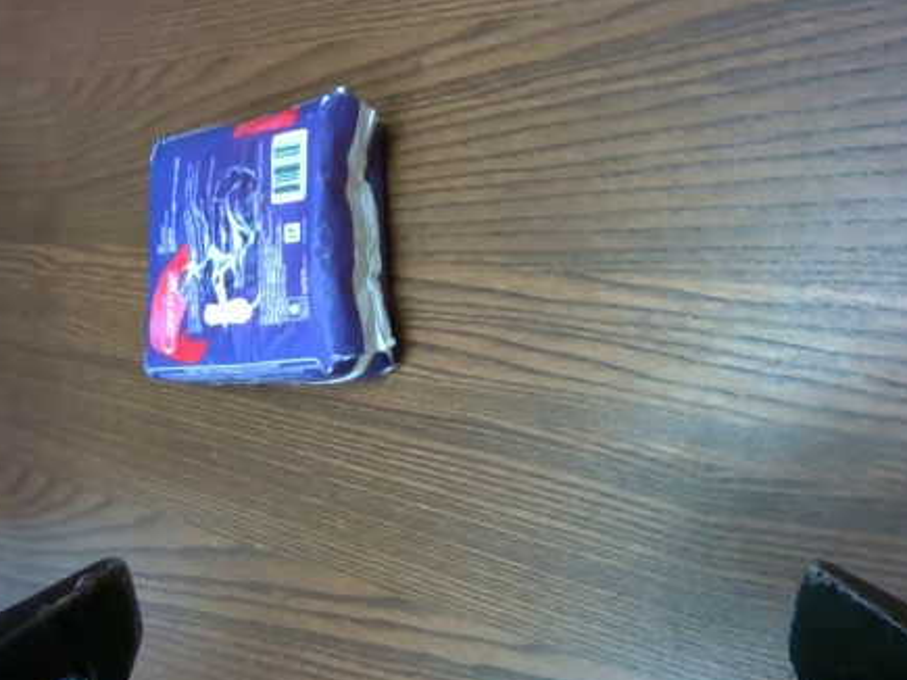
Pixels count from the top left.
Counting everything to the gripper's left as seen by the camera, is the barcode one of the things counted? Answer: yes
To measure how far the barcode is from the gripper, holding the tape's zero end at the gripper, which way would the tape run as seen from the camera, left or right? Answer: left
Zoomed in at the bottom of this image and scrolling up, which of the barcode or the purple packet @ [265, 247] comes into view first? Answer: the purple packet
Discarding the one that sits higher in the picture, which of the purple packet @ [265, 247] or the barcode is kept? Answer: the purple packet
